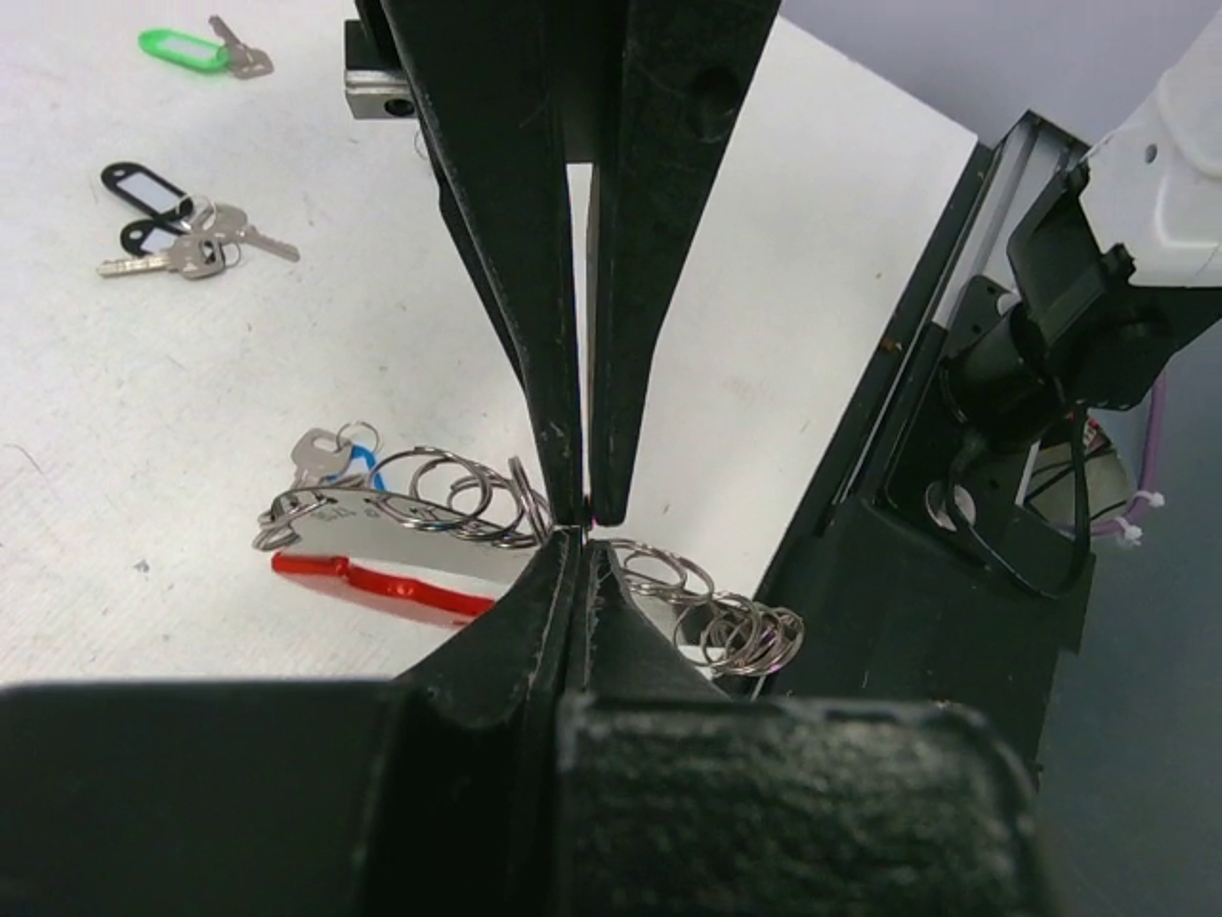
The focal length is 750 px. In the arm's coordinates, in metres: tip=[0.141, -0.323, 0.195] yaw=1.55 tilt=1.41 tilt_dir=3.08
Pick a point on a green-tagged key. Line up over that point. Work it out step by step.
Green-tagged key: pixel (201, 56)
Where the gripper would land: (487, 720)
Offset right in the image ~ -0.192 m
Offset up in the image ~ 0.340 m
Image right, in the arm's axes = (cos(yaw), sin(yaw)) = (cos(1.55), sin(1.55)) = (0.021, 1.000)
Image up, in the arm's axes = (-sin(yaw), cos(yaw)) = (-1.000, 0.021)
Move = offset right * image right + offset up * image up = -0.192 * (0.021, 1.000) + 0.340 * (-1.000, 0.021) = (-0.344, -0.185) m
Target = tip + move = (0.141, -0.323) + (-0.344, -0.185) = (-0.203, -0.508) m
Distance to move = sqrt((-0.344)**2 + (-0.185)**2) = 0.391 m
Already lined up (within 0.02 m)? 0.391 >= 0.02, so no
